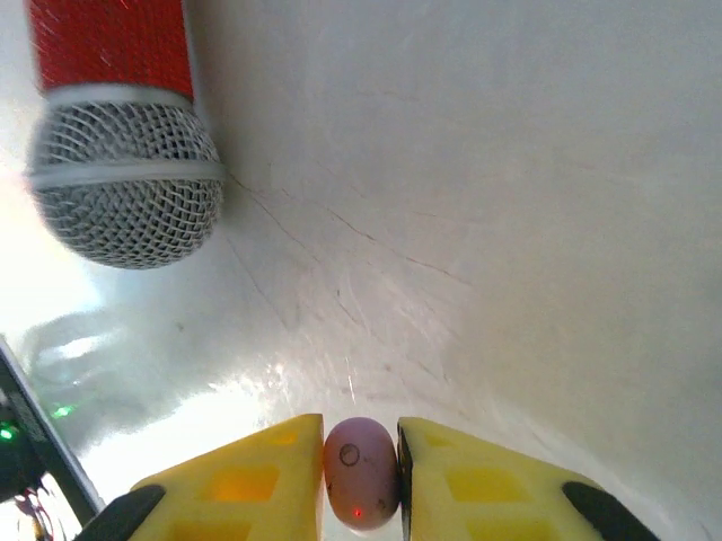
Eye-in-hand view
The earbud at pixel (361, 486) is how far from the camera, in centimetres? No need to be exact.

8

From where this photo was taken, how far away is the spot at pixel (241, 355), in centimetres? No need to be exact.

16

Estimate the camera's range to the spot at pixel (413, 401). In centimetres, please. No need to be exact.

12

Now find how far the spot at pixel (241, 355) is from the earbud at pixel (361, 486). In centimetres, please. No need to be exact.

9

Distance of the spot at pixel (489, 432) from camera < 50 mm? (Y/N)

N

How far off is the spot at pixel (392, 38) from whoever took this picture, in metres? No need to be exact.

0.10

